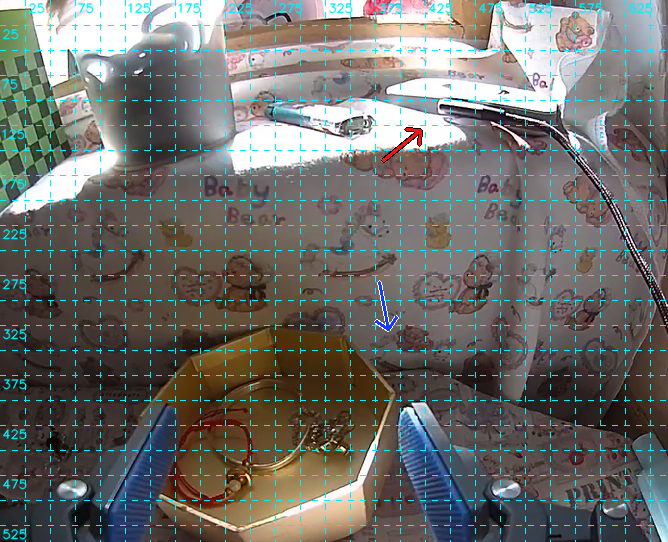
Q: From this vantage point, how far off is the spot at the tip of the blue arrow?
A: 235 mm
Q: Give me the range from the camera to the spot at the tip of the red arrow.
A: 184 mm
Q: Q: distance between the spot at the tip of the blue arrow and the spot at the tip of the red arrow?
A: 114 mm
